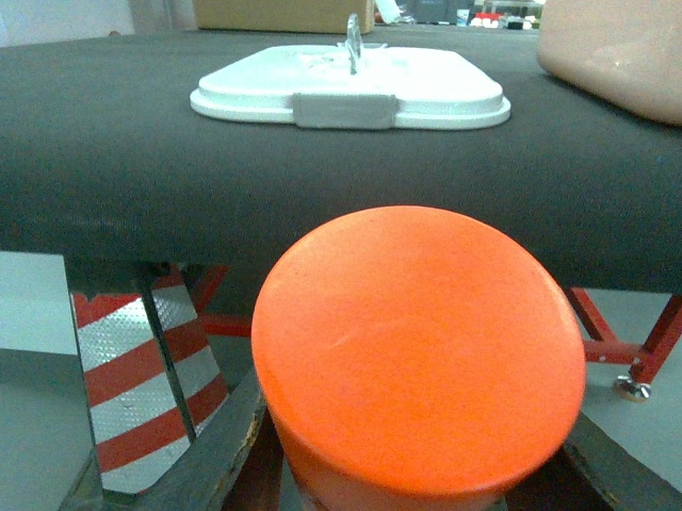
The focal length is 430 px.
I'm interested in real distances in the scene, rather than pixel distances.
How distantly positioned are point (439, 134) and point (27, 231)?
24.0 centimetres

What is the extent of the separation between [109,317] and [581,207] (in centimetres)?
56.6

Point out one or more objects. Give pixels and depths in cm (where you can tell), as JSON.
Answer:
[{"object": "orange cup", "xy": [417, 345], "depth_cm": 5.9}, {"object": "brown carton", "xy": [282, 12]}, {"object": "black table", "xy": [129, 181], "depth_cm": 23.7}]

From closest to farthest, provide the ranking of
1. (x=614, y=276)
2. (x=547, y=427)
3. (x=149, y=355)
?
(x=547, y=427) → (x=614, y=276) → (x=149, y=355)

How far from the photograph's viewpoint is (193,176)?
23.5 cm

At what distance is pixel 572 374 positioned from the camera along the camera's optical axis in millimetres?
59

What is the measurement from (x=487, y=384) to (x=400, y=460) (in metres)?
0.01

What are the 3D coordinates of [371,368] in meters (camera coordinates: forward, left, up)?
(0.058, -0.003, -0.014)

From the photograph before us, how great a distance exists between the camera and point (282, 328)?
0.200ft

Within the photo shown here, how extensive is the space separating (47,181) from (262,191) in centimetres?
12.2

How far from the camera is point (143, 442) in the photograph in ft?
2.23

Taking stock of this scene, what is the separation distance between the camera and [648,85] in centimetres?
26.9

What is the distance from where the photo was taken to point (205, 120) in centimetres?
27.8

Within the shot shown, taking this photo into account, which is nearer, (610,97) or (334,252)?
(334,252)

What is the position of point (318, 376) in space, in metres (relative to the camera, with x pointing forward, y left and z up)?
(0.058, 0.004, -0.015)

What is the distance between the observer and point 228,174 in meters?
0.23

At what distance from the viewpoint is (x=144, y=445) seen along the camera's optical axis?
0.69 m

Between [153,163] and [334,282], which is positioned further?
[153,163]
